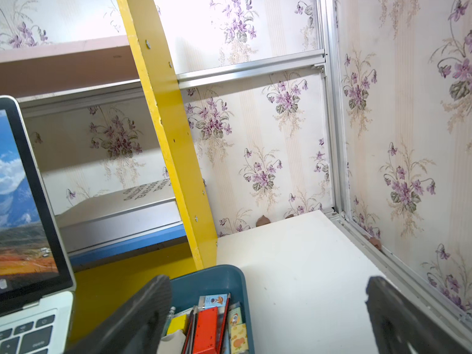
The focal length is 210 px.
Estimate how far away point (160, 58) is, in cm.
35.0
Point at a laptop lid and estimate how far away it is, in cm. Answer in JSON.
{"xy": [20, 269], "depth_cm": 22.3}
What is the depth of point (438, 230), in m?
0.348
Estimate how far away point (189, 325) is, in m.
0.296
